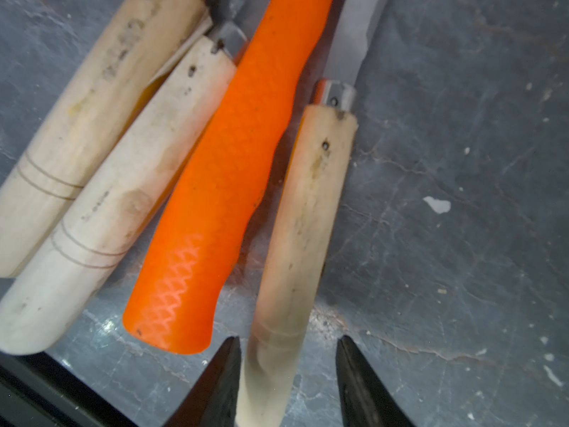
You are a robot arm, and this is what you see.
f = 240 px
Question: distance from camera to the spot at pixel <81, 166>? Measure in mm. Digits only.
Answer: 88

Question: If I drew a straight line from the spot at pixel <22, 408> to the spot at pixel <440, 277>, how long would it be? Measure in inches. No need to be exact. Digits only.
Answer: 9

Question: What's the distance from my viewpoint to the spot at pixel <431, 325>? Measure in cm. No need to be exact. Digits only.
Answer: 11

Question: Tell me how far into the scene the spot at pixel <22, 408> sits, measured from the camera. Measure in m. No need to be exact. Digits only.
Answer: 0.14

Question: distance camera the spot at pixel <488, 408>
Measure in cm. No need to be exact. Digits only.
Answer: 12

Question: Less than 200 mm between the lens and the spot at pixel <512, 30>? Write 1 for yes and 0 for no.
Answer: 1

